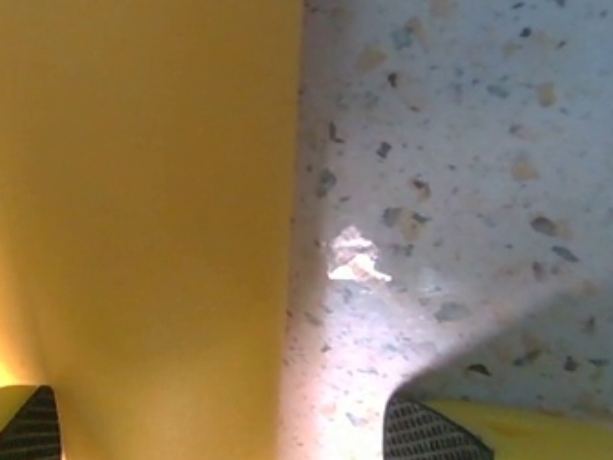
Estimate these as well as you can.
Q1. Determine the distance from the spot at pixel (424, 391) to the spot at pixel (92, 269).
A) 5.5 inches
B) 3.8 inches
C) 2.6 inches
D) 1.7 inches
A1. D)

Q2. Range to the spot at pixel (564, 229)?
A) 5.9 inches
B) 11.6 inches
C) 3.0 inches
A2. C)

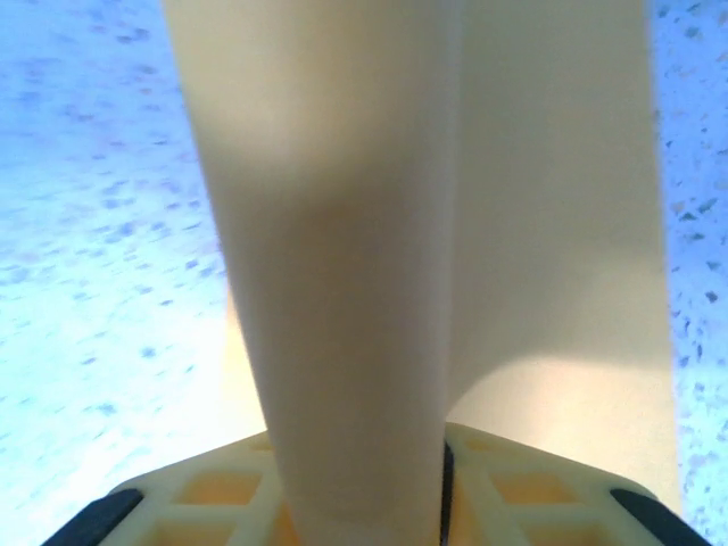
Q3. Determine the distance from the spot at pixel (660, 436) to the spot at pixel (97, 333).
A) 6.0 inches
B) 18.8 inches
C) 33.3 inches
D) 10.6 inches
A3. A)

Q4. Range to the spot at pixel (220, 501)?
A) 2.9 inches
B) 4.7 inches
A4. A)

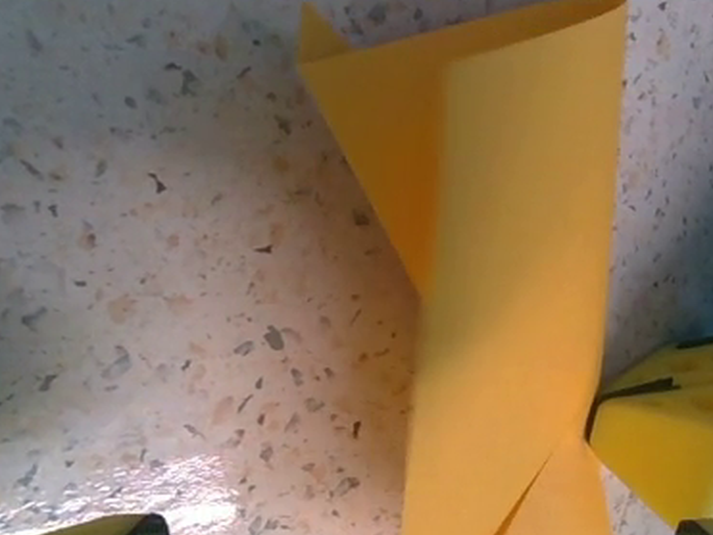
Q5. Determine the distance from the spot at pixel (535, 77) to the spot at pixel (246, 262).
A) 1.4 inches
B) 2.4 inches
A5. B)

Q6. Range to the spot at pixel (158, 322)?
A) 4.6 inches
B) 6.9 inches
A6. A)

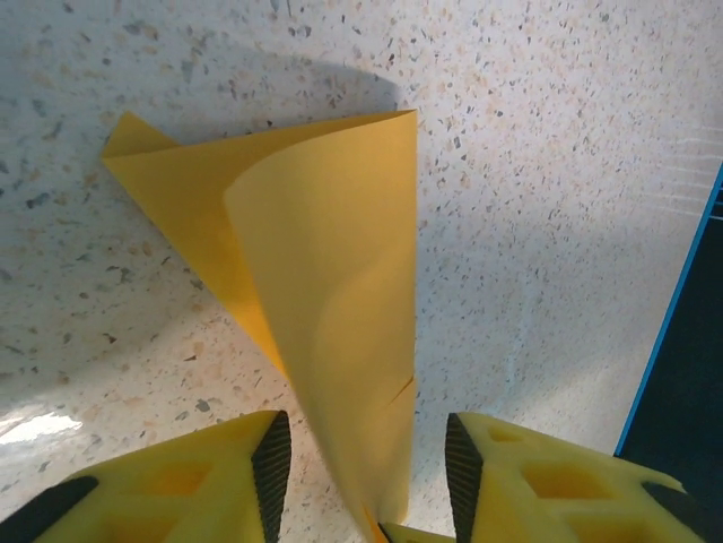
Q7. Determine the distance from the spot at pixel (62, 24) to the spot at pixel (18, 35). [inches]
A7. 0.3 inches

Q8. Range to the spot at pixel (18, 184)?
A) 5.8 inches
B) 3.2 inches
A8. B)

